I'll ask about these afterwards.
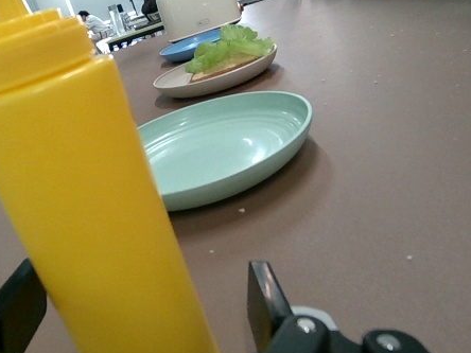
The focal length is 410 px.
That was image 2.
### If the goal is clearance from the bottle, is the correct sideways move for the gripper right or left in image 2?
Right.

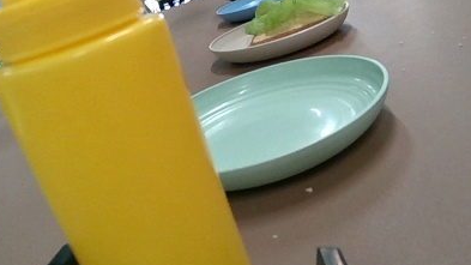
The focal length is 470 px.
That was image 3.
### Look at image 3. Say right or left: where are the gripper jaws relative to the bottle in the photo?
Right.

